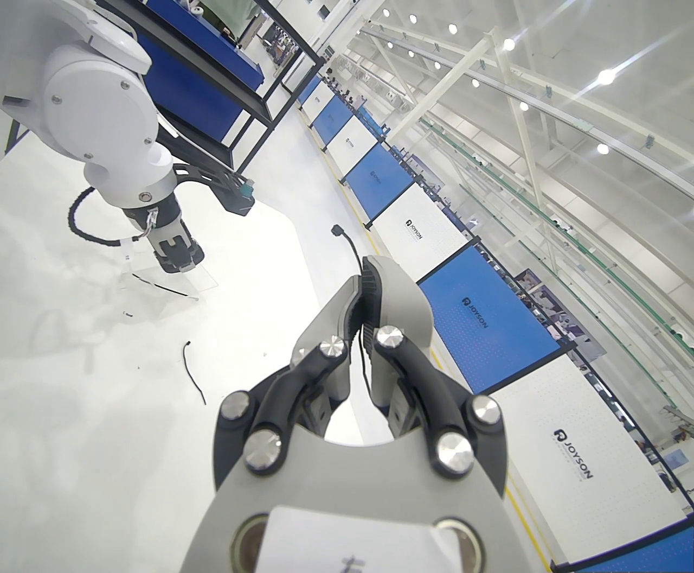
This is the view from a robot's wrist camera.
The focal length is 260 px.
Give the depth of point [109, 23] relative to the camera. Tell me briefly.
17 centimetres or so.
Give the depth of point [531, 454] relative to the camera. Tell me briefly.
217 centimetres or so.
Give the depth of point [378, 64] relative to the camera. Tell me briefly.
617 centimetres or so.
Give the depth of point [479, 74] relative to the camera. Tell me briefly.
499 centimetres or so.
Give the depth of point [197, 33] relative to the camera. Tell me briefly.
108 centimetres or so.
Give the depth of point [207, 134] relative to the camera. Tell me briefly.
132 centimetres or so.
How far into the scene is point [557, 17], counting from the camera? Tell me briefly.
369 centimetres from the camera.
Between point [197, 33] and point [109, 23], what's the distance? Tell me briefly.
About 137 centimetres apart.
